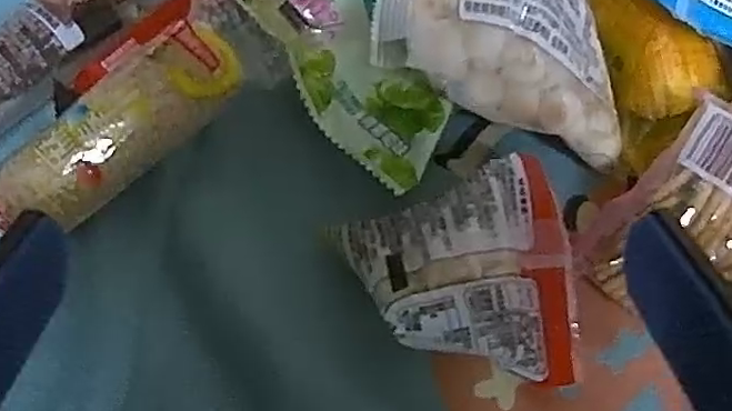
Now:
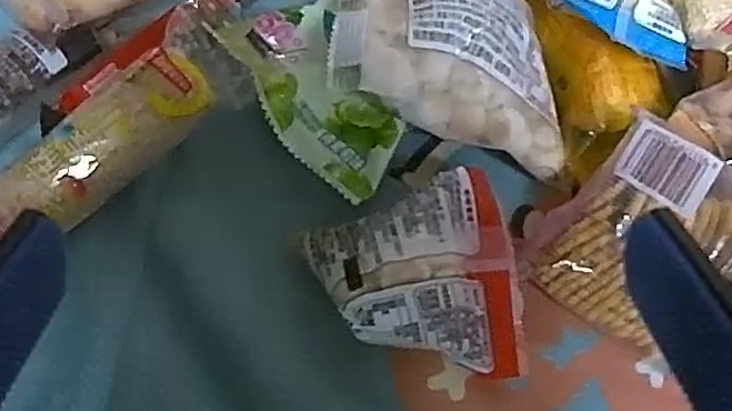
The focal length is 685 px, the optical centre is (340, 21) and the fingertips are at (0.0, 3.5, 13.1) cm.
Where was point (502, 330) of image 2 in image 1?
[557, 333]
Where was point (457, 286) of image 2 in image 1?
[511, 286]
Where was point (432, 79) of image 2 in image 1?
[483, 56]
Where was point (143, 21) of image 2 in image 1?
out of view
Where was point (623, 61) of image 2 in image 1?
[683, 40]
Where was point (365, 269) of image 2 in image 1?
[410, 267]
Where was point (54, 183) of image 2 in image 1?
[67, 170]
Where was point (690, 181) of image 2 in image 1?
out of view
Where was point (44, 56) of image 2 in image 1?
[60, 30]
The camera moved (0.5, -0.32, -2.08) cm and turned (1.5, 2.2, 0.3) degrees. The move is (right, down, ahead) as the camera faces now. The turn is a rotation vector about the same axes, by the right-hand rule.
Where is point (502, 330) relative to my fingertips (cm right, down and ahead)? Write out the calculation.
Same point in image 1: (557, 333)
Lens distortion: too large to triangulate
Depth by eye ≈ 19.1 cm
Right of the camera ≈ 5.0 cm
Down from the camera ≈ 9.5 cm
From the fingertips = (right, down, depth) - fingertips = (5.0, 9.5, 19.1) - (0.0, 3.5, 13.1) = (5.0, 6.0, 6.0) cm
Between the fingers? no
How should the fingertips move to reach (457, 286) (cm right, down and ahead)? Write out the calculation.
Same point in image 1: (511, 286)
Lens distortion: too large to triangulate
Depth by eye ≈ 18.9 cm
Right of the camera ≈ 3.4 cm
Down from the camera ≈ 7.8 cm
From the fingertips = (right, down, depth) - fingertips = (3.4, 7.8, 18.9) - (0.0, 3.5, 13.1) = (3.4, 4.3, 5.8) cm
Between the fingers? no
